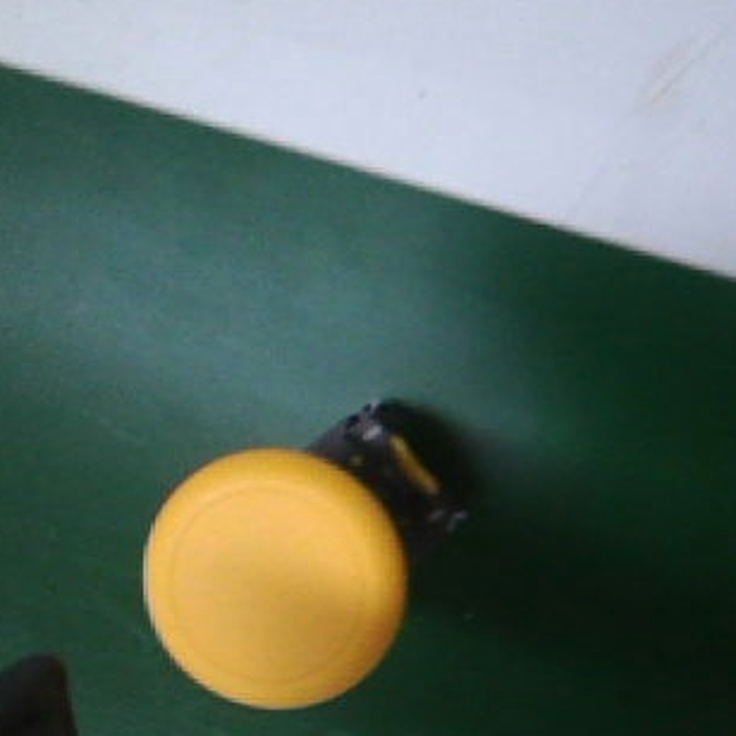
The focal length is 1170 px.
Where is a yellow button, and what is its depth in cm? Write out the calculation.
Position in the image: (273, 567)
Edge pixels: (144, 579), (405, 579)
Size in the image = 405 - 144 = 261 px
Real size ~ 3.7 cm
Depth = focal length * real size / size in the image = 1170 * 3.7 / 261 = 16.6 cm
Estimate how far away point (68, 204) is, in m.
0.241
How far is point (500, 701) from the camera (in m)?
0.242
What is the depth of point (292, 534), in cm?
16.5
